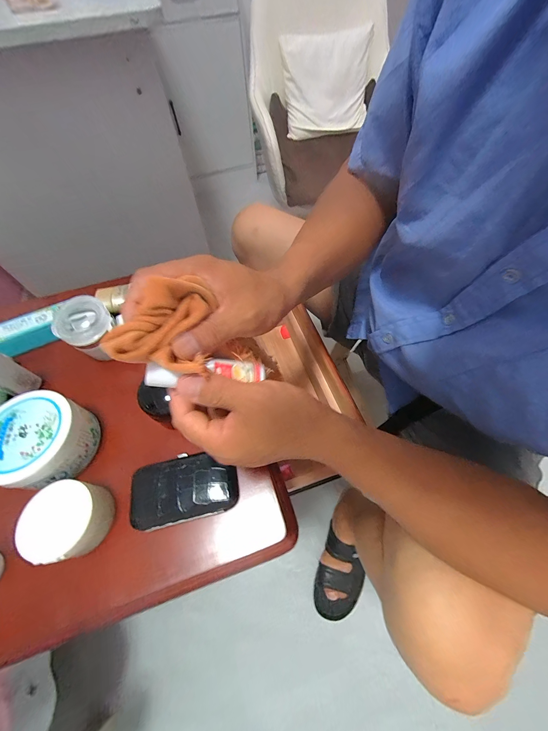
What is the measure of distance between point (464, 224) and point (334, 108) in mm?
1001

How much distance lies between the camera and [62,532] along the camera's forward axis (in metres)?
0.242

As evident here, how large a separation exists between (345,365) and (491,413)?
604 millimetres

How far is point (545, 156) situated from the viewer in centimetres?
15.8

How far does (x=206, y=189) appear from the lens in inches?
58.74

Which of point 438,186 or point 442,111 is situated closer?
point 442,111

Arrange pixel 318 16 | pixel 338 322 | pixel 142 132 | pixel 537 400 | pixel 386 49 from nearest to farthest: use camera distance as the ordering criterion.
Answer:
1. pixel 537 400
2. pixel 338 322
3. pixel 318 16
4. pixel 386 49
5. pixel 142 132

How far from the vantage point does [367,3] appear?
2.595 feet

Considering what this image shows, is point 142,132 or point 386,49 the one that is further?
point 142,132

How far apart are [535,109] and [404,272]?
16.4 cm

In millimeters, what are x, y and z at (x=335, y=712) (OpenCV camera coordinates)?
(122, 690, 536)

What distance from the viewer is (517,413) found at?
0.207 meters

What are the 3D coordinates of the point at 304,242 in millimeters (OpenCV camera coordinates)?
(32, -132, 288)

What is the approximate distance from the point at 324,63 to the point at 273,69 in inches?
6.62

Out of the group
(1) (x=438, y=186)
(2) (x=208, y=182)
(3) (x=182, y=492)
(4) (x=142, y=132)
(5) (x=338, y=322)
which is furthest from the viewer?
(2) (x=208, y=182)

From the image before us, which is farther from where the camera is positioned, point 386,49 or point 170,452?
point 386,49

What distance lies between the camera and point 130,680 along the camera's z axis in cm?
56.7

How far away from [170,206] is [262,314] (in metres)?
1.544

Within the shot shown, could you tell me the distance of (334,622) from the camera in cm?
58.8

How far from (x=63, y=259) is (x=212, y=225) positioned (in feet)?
3.680

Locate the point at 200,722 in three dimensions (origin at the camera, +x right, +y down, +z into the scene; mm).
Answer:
(-148, 726, 547)

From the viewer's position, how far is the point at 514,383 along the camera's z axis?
0.203 meters

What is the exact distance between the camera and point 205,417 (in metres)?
0.213
